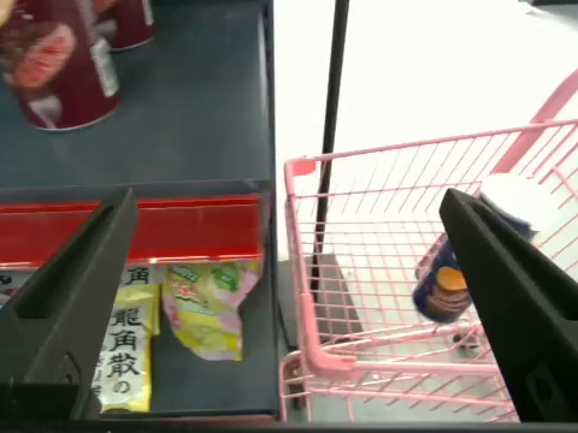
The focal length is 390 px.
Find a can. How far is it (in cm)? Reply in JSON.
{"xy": [49, 49], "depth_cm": 21.4}
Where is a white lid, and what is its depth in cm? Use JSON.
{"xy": [513, 194], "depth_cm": 39.1}
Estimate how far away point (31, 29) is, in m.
0.203
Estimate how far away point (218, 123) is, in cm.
25.0
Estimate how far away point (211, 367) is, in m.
0.547
